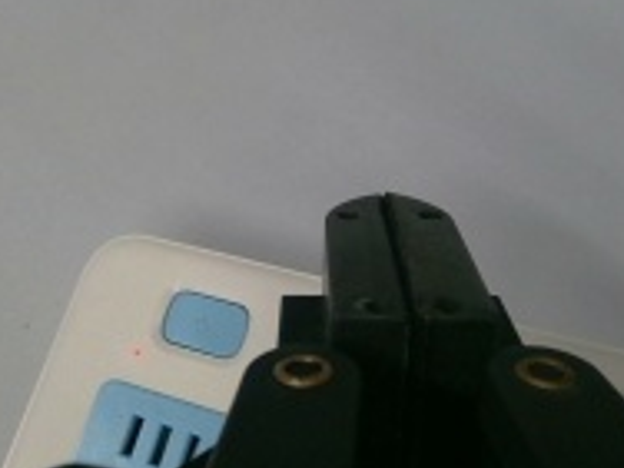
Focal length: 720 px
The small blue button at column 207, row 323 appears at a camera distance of 5.7 inches.
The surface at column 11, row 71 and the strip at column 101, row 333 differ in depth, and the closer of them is the strip at column 101, row 333.
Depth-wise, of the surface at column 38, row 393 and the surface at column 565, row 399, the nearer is the surface at column 565, row 399.
